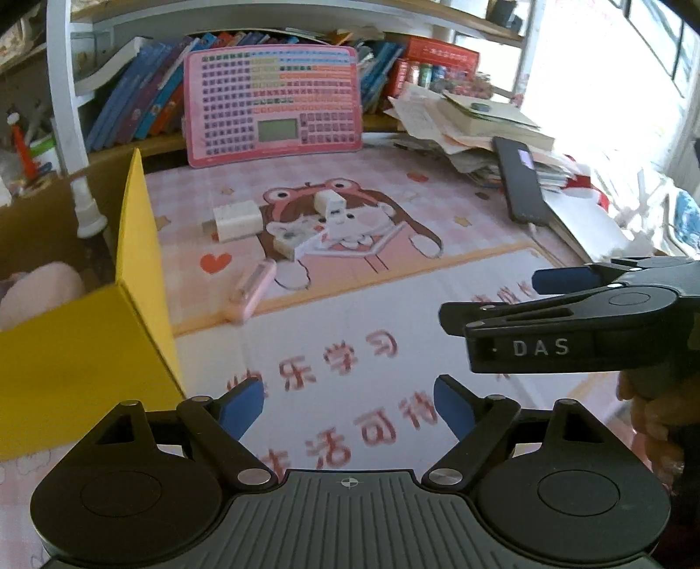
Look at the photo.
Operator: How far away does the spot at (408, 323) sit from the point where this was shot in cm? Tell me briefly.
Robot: The spot at (408, 323) is at a depth of 28.5 cm.
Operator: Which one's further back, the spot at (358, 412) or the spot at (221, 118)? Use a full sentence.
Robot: Of the spot at (358, 412) and the spot at (221, 118), the camera is farther from the spot at (221, 118).
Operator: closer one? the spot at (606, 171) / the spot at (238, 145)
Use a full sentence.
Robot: Comparing the spot at (606, 171) with the spot at (238, 145), the nearer to the camera is the spot at (238, 145).
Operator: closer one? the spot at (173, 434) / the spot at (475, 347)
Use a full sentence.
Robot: When the spot at (173, 434) and the spot at (475, 347) are compared by distance to the camera, the closer is the spot at (173, 434).
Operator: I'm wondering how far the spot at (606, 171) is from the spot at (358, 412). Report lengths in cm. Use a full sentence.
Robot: Between the spot at (358, 412) and the spot at (606, 171), the distance is 158.6 cm.
